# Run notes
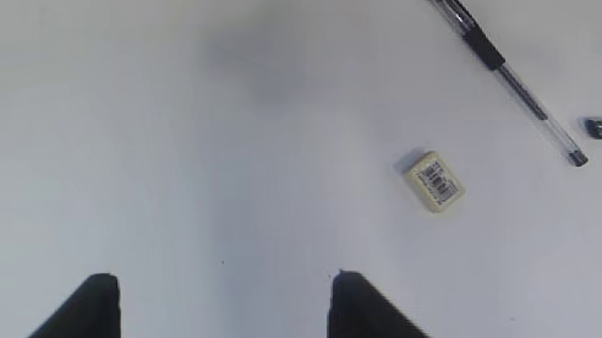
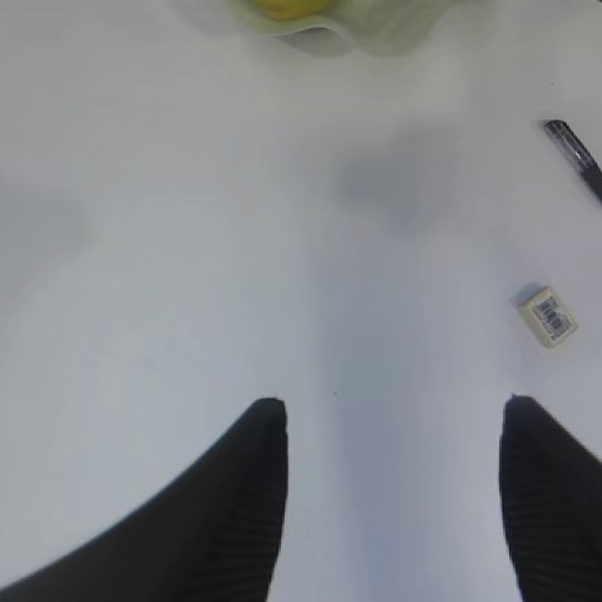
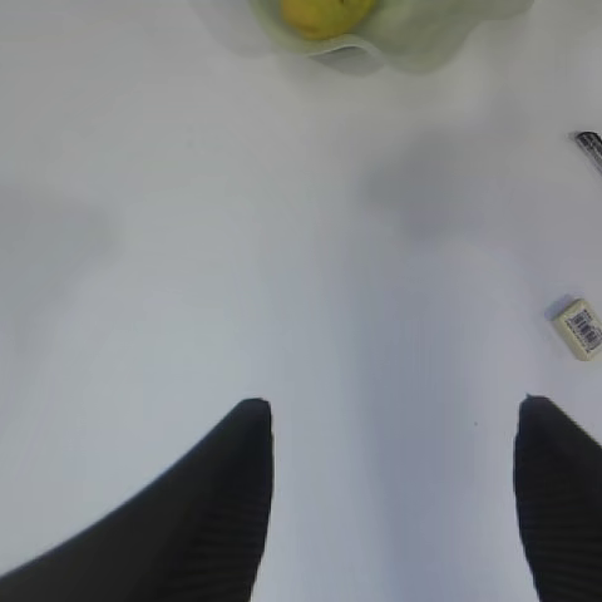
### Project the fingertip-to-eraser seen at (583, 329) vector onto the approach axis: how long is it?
Roughly 23.4 cm.

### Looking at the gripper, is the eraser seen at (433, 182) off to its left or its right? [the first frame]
Right, that's it.

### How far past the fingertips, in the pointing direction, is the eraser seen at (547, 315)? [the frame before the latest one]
Close to 23.9 cm.

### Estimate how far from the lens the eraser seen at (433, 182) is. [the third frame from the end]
About 36.3 cm from the camera.

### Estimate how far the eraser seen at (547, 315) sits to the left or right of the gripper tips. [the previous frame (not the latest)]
Best guess: 9.4 cm right.

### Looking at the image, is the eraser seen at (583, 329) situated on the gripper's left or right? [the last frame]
I'd say right.

